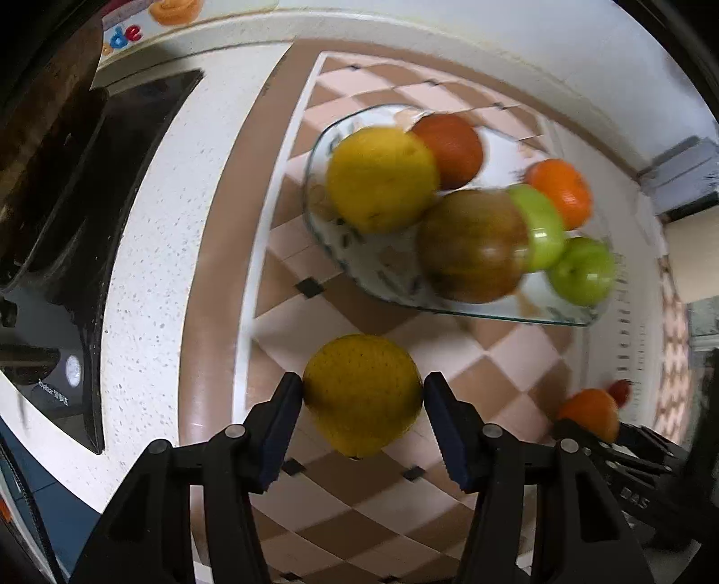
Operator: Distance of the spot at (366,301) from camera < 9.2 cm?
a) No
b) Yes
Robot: a)
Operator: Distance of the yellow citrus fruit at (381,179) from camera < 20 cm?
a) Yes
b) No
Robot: a)
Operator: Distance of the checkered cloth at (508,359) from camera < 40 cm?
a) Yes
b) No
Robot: a)
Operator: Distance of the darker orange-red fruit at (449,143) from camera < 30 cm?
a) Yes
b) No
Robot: a)
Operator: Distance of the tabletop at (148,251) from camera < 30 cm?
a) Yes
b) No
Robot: a)
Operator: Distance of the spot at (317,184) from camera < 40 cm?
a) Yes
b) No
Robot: a)
